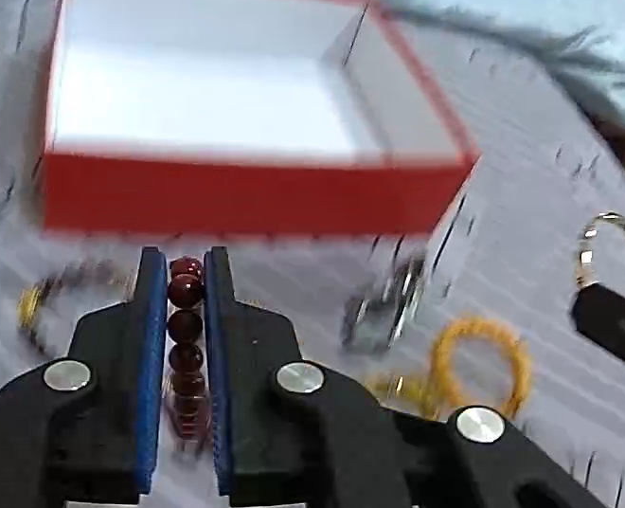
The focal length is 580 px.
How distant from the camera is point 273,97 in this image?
40.3cm

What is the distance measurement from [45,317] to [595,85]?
66.1cm

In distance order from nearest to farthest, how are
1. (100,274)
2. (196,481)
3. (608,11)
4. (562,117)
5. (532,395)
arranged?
(196,481) → (100,274) → (532,395) → (562,117) → (608,11)

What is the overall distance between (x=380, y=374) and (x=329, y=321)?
3.9cm

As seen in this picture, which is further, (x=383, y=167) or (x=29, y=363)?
(x=383, y=167)

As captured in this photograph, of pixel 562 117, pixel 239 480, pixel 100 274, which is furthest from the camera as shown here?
pixel 562 117

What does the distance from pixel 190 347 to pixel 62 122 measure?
0.834ft

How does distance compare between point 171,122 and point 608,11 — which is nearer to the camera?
point 171,122

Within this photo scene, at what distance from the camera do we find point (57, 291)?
0.259 metres

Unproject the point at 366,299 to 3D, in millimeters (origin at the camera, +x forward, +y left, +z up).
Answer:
(309, -29, -25)

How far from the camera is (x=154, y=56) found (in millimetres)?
392

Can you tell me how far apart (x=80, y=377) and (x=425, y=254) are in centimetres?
29.5

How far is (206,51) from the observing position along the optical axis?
0.410 meters

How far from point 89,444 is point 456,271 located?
306 millimetres

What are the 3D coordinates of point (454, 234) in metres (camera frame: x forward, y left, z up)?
(0.373, -0.092, 0.009)

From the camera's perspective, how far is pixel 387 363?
30.0 centimetres

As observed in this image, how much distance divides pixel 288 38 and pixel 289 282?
8.31 inches

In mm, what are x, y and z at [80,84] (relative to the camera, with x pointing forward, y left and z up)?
(348, 152, 109)

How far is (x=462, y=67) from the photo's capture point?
0.521m

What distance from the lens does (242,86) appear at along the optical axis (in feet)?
1.311

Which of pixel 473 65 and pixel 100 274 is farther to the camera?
pixel 473 65

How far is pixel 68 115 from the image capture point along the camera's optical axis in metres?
0.329

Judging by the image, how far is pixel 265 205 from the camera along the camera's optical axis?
29.4 centimetres
